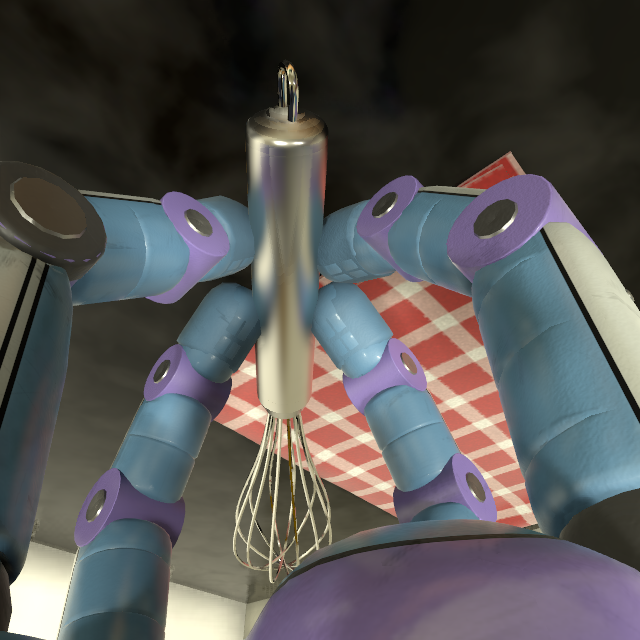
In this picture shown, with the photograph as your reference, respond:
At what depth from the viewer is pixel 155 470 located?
147mm

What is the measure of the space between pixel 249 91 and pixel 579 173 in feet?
0.433

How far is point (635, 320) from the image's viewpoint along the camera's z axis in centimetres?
7.0

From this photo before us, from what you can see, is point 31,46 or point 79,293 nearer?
point 79,293

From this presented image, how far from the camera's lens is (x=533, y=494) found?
0.065 metres

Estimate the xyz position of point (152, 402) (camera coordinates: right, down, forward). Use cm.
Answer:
(-4.9, 2.4, 15.6)

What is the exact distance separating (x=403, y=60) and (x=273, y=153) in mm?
81

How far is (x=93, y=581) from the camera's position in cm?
12.5

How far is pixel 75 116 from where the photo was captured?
0.637 feet

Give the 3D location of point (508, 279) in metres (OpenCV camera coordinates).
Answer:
(0.030, -0.006, 0.084)

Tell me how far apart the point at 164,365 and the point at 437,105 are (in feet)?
0.429

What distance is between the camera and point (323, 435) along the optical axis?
354 mm

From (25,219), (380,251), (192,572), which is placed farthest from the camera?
(192,572)

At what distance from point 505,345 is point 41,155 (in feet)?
0.649

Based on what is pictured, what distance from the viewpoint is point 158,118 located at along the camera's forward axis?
0.195 meters

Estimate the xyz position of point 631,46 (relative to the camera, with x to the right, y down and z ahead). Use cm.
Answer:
(10.3, -9.0, 17.6)

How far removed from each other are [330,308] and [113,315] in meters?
0.153

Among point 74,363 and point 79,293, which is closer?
point 79,293

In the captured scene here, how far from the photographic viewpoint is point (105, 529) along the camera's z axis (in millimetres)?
135

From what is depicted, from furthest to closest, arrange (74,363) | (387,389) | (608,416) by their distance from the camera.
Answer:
(74,363) > (387,389) > (608,416)

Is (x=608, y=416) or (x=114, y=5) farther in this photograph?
(x=114, y=5)

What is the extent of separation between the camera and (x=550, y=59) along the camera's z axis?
0.179 metres

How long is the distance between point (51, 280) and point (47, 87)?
142 millimetres
